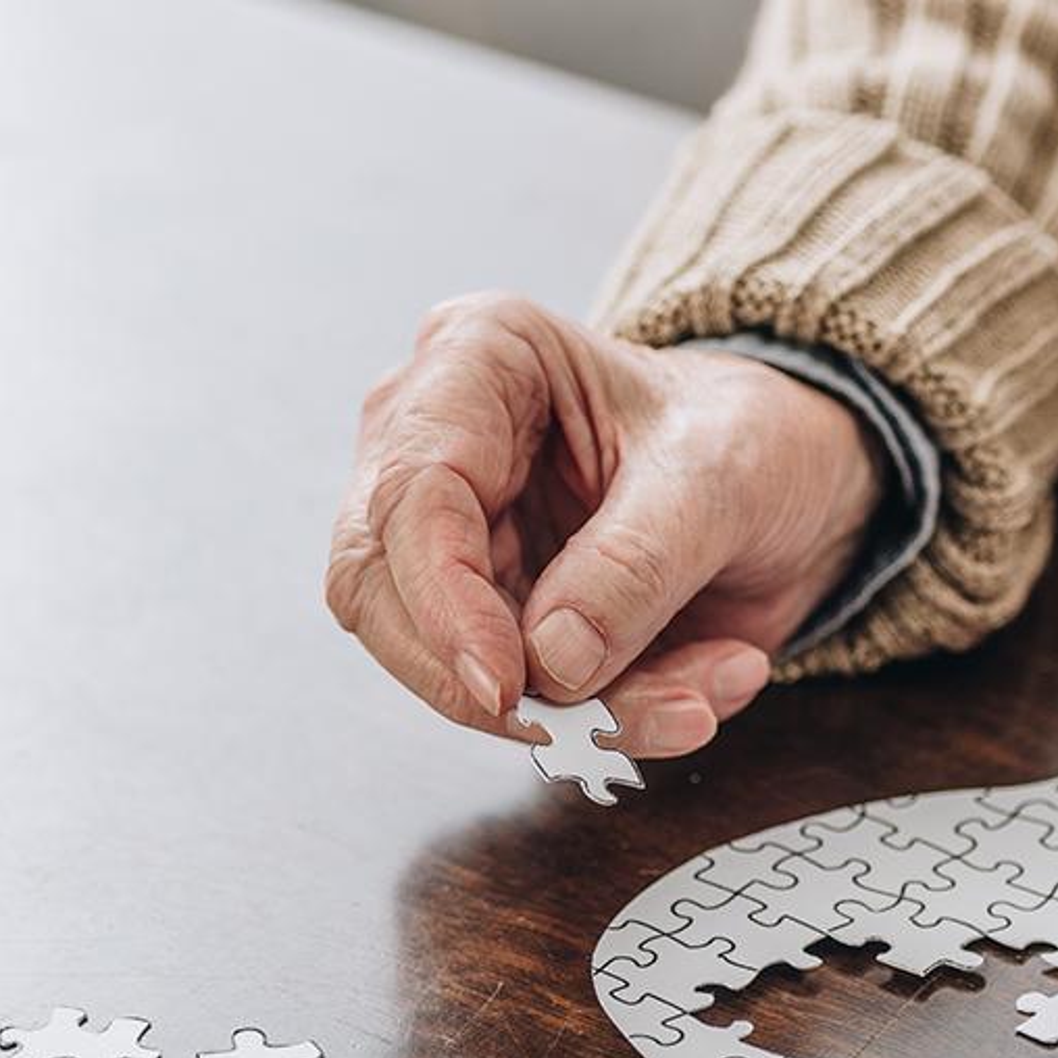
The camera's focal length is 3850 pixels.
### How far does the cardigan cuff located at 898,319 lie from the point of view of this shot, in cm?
Around 82.4 centimetres.

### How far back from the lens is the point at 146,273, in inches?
Around 38.8 inches.

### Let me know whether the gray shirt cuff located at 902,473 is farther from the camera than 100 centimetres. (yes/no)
No.

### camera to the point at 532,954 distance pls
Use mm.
That's 724 millimetres.

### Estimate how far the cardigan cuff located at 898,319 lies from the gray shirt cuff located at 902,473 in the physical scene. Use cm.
Close to 3.3 centimetres.

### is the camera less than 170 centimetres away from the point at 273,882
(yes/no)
Yes.

